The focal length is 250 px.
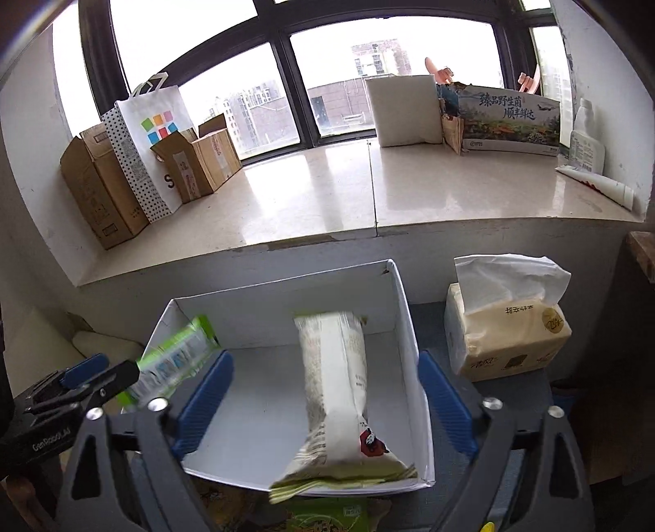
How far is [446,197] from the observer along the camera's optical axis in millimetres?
299

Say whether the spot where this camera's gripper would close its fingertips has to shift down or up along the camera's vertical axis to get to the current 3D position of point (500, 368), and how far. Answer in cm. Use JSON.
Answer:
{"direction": "down", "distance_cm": 5.5}

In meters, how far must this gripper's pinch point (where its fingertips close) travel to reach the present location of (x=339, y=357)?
0.020

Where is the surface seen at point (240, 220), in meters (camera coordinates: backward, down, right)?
(-0.405, -0.108, -0.141)

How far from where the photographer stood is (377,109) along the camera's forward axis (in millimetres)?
472

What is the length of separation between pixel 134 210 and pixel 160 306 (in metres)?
0.356

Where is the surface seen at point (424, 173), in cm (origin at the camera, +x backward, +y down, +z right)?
(-37.1, -18.5, 17.1)

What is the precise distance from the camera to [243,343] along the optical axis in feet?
1.137

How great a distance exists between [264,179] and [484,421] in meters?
0.607

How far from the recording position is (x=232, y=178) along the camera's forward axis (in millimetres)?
684

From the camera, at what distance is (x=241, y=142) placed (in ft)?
2.478

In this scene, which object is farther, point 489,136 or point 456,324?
point 489,136

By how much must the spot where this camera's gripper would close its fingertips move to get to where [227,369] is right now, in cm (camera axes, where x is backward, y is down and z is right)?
(2.4, 0.3, -4.5)

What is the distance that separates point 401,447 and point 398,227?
24.3 centimetres

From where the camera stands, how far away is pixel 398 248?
0.966 feet

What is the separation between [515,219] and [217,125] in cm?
86.0

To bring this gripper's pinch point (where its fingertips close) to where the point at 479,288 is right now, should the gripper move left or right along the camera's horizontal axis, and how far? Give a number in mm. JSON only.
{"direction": "right", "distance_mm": 149}

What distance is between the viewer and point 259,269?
0.350m

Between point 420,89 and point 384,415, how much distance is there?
0.623 m

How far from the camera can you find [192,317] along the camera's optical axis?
321 mm

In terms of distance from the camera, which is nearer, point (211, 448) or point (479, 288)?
point (479, 288)

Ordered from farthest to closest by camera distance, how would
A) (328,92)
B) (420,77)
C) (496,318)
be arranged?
(328,92)
(420,77)
(496,318)

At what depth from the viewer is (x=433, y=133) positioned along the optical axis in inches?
18.87

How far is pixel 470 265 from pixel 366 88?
0.494m

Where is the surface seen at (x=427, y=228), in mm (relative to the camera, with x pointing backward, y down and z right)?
(-269, -63, 121)

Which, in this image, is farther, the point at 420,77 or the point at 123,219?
the point at 123,219

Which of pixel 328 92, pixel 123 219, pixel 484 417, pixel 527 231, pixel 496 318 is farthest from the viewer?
pixel 328 92
